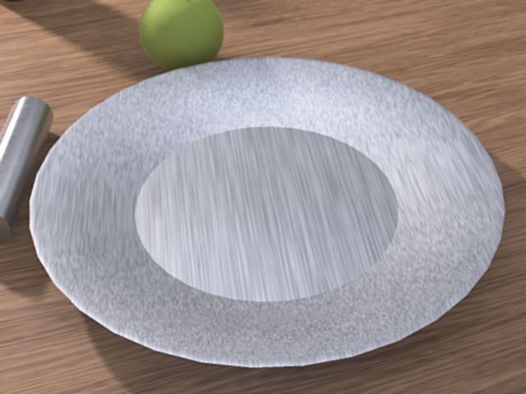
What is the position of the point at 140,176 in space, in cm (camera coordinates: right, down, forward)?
(-7.5, -1.3, 50.7)

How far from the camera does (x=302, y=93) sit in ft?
1.834

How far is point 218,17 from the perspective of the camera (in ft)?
1.913

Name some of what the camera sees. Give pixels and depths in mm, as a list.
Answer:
- plate (266, 212): 482 mm

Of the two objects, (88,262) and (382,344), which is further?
(88,262)

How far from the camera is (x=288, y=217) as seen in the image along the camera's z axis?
0.479 metres

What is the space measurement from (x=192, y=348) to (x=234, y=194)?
132mm

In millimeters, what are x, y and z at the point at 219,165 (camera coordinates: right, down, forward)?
(-27, -20, 516)

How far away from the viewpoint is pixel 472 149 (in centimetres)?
49.6

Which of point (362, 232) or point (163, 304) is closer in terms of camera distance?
point (163, 304)

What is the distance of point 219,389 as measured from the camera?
1.291 feet

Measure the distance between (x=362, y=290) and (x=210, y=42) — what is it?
0.762ft

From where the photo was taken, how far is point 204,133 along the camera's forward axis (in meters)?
0.540

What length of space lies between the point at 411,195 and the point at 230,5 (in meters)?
0.274

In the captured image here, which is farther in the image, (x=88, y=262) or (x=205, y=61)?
(x=205, y=61)

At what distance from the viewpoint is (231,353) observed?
1.259 ft

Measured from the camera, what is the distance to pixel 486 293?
437 millimetres

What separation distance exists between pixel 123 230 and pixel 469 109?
0.252m
